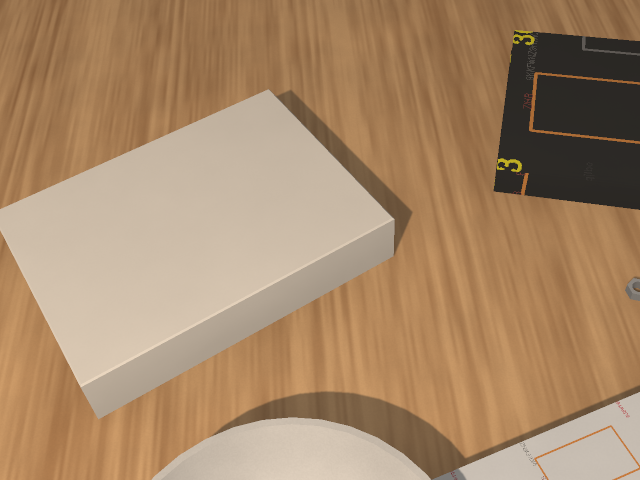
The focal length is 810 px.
Estimate depth: pixel (249, 284). [cm] Roughly is fine.

38

Estimate depth: the box at pixel (191, 245). [cm] Roughly is fine.

39

Estimate depth: pixel (161, 338). [cm] Roughly is fine.

36

Estimate depth: pixel (355, 352). [cm] Roughly is fine.

39

Estimate depth: pixel (91, 218). [cm] Roughly is fine.

41

Estimate depth: pixel (323, 345). [cm] Roughly is fine.

39

Please tell me the depth of pixel (228, 126) as seen from the camera. [cm] Roughly is fine.

45

How far is the box at pixel (191, 245) located from pixel (228, 126) (cm)? Roughly is fine.

9

